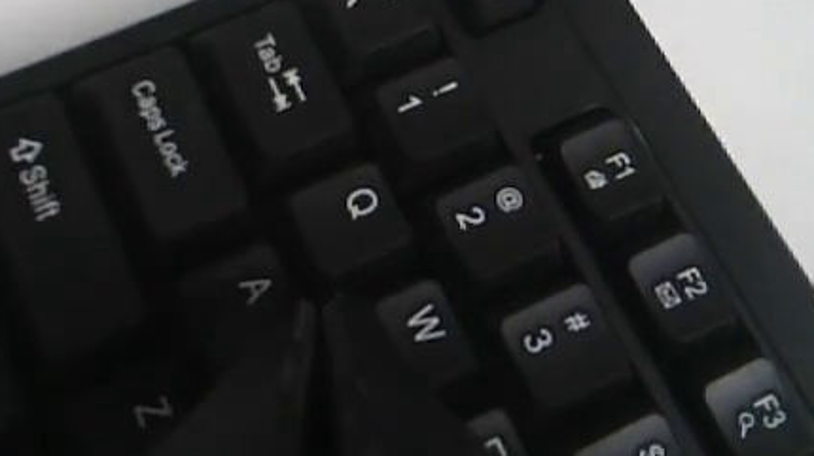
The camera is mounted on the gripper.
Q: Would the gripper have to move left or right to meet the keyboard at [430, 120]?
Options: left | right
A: right
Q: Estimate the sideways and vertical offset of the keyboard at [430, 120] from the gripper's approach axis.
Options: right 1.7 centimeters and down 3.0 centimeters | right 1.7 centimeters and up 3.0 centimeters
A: right 1.7 centimeters and up 3.0 centimeters
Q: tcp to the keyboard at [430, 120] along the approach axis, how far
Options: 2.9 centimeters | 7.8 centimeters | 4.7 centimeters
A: 2.9 centimeters
